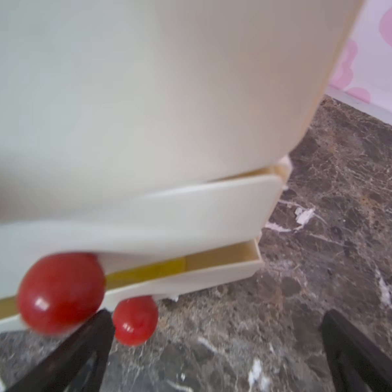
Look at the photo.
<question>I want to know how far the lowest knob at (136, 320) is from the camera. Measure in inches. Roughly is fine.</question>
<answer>6 in</answer>
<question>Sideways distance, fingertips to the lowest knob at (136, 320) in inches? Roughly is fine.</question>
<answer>2 in to the left</answer>
